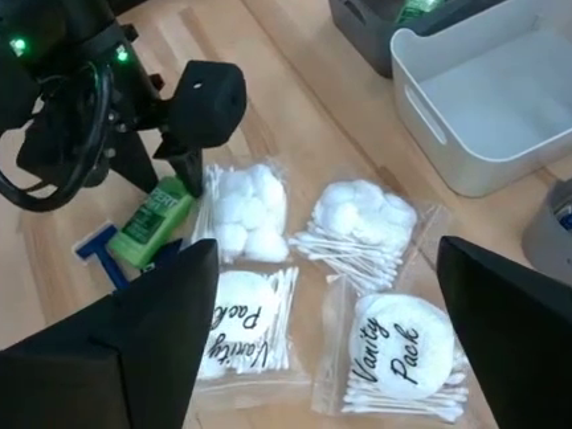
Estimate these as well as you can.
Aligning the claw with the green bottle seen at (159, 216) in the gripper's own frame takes 0.128 m left and 0.095 m down.
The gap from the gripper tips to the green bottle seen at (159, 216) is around 0.287 m.
